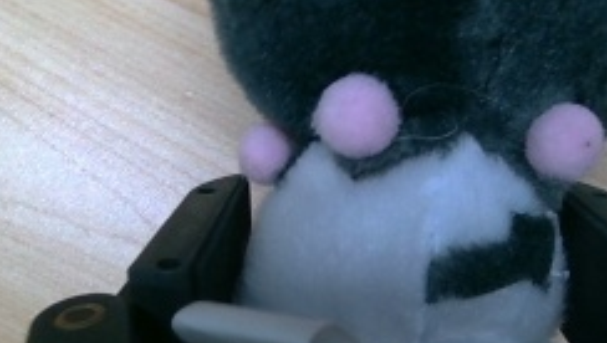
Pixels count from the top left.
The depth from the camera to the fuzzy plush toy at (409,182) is 61 mm.
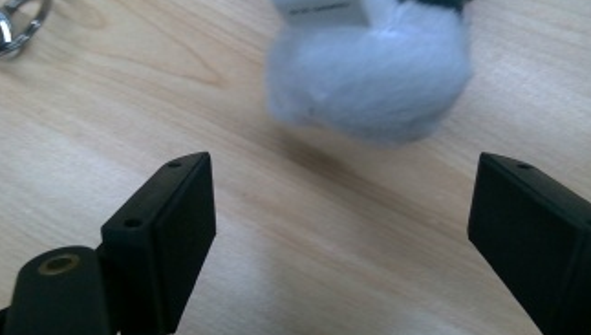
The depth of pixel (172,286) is 76 mm.
